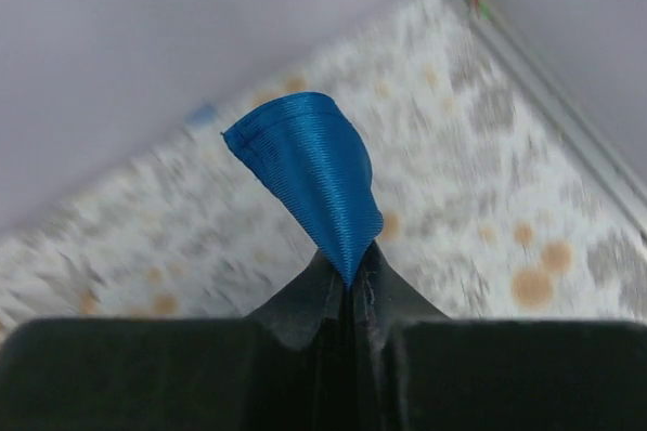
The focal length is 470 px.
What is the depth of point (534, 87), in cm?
53.3
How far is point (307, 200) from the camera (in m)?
0.119
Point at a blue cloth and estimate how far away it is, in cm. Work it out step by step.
Position in the image: (292, 140)
Edge pixels: (263, 104), (376, 234)
Size in the image = √((376 − 263)² + (234 − 104)²) = 172 px
Physical size ≈ 4.5 cm
Depth = focal length × physical size / size in the image = 470 × 4.5 / 172 = 12.3 cm
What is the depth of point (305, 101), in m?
0.125
